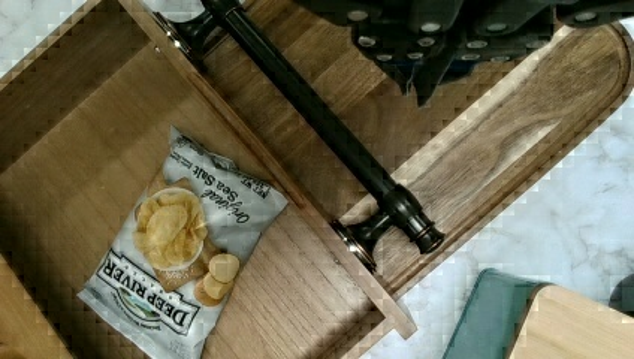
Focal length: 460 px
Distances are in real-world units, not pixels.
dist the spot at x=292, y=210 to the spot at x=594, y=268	11.1 inches.
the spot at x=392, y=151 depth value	17.1 inches.
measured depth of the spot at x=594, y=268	16.6 inches.
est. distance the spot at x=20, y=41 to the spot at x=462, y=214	19.3 inches.
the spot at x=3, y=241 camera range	17.6 inches.
